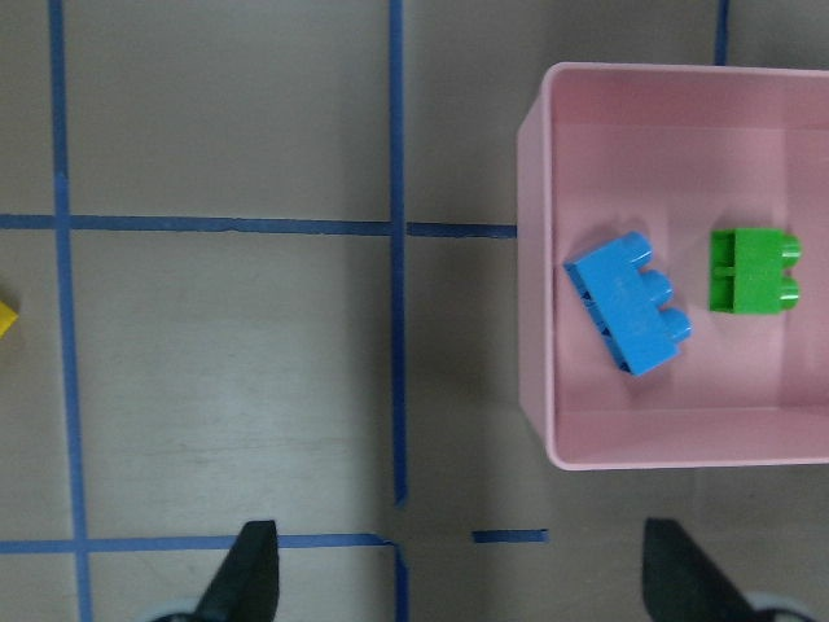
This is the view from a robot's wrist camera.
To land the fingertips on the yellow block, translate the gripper 12.1 in to the left, 1.0 in up and 10.6 in forward.
